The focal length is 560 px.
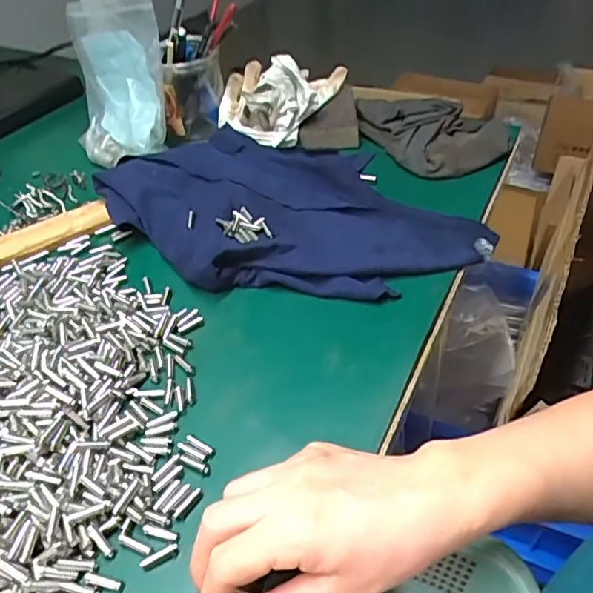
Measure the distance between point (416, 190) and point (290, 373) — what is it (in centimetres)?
26.4

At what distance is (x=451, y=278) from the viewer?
448 mm

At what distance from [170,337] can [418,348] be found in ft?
0.609

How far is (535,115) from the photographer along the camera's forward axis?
2057 millimetres

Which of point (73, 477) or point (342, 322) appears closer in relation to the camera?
point (73, 477)

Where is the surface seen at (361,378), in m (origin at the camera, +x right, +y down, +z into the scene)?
(0.045, 0.057, 0.388)

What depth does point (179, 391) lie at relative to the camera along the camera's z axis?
0.390 m

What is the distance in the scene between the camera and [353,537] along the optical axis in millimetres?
256

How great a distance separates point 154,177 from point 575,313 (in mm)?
522

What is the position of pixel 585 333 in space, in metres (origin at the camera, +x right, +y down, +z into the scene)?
(0.356, 0.046, 0.687)

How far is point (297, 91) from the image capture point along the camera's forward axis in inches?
23.86

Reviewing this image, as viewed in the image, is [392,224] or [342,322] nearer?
[342,322]

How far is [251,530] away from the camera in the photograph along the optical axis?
0.874 ft

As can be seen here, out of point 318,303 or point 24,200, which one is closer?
point 318,303

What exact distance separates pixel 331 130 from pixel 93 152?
0.875 feet

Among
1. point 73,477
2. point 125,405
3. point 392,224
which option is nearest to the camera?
point 73,477

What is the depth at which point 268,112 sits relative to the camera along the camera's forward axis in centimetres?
59.9

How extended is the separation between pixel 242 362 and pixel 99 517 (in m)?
0.140

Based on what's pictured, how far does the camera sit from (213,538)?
0.898ft

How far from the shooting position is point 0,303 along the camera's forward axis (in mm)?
463

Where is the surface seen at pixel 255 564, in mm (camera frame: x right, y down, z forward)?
(-19, 123, 256)

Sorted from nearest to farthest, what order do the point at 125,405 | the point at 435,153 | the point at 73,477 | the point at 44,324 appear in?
1. the point at 73,477
2. the point at 125,405
3. the point at 44,324
4. the point at 435,153

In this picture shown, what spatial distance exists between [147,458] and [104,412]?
46 millimetres
